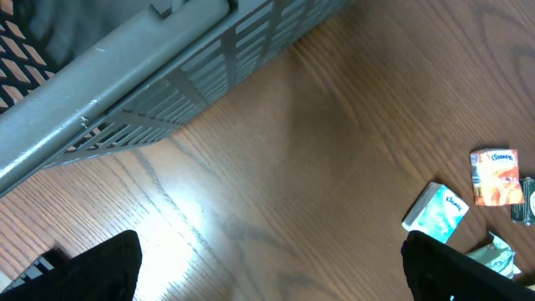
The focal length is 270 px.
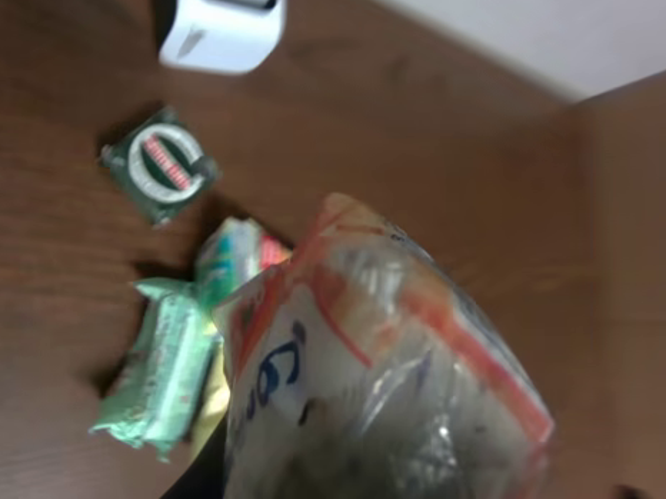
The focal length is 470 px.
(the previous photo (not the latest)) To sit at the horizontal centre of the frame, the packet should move left.
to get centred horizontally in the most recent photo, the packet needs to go right.
